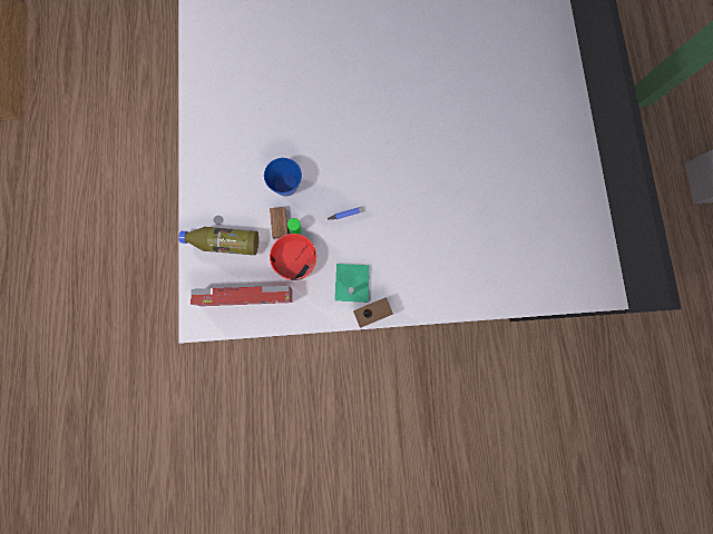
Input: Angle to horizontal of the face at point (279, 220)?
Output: 0°
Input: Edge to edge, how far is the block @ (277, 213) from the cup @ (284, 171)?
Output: 27 mm
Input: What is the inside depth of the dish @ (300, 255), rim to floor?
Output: 43 mm
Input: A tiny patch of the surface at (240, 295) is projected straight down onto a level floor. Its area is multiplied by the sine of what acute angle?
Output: 90°
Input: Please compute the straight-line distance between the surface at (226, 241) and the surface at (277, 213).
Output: 143 mm
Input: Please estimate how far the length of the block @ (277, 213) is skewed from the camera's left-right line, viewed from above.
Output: 83°
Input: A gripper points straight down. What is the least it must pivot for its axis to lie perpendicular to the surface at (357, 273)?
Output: 6°
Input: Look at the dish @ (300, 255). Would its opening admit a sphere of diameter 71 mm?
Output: Yes
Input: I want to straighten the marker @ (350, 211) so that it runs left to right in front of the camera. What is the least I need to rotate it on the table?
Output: 17°
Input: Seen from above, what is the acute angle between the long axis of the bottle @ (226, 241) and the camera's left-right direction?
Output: 4°
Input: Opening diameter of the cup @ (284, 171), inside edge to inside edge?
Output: 85 mm
